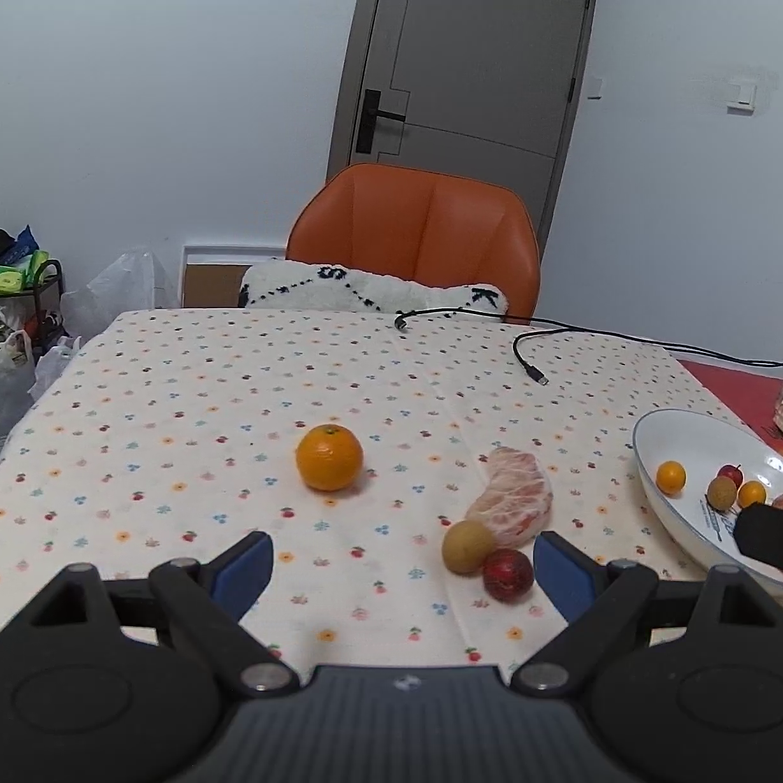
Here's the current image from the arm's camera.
Measuring horizontal pixel position from the image's left edge, is the dark red fruit seen at (508, 576) nearer to that edge than the round orange seen at (327, 455)?
no

If a pointer moved straight across the picture from right to left, would it pass the peeled pomelo segment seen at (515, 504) before the round orange seen at (327, 455)?
yes

If a scanner read this picture from top to bottom, which of the dark red fruit seen at (508, 576) or the round orange seen at (327, 455) would get scanned first?
the round orange

Taking max over x of the image's centre point and the peeled pomelo segment, which would be picked, the object or the centre?
the object

